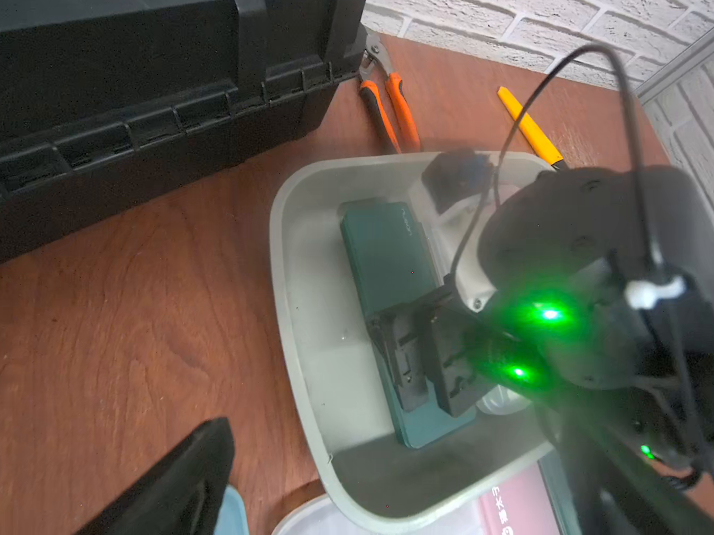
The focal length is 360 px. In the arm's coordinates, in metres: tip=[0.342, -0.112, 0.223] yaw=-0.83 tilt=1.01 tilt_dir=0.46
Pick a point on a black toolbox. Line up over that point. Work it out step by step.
Black toolbox: pixel (127, 43)
Spot straight below the gripper: (301, 426)
Offset right in the image ≈ -0.117 m
Offset up in the image ≈ 0.153 m
Image right, in the arm's axes = (cos(yaw), sin(yaw)) = (cos(-0.83), sin(-0.83)) = (0.675, -0.738)
Image up, in the arm's axes = (-sin(yaw), cos(yaw)) = (0.738, 0.675)
Move = offset right × image right + offset up × image up = -0.117 × (0.675, -0.738) + 0.153 × (0.738, 0.675) = (0.034, 0.190) m
Goal = tip + move = (0.342, -0.112) + (0.034, 0.190) = (0.376, 0.078) m
Distance to move = √(0.034² + 0.190²) = 0.193 m
Lined up to begin with (within 0.02 m)? 0.193 ≥ 0.02, so no
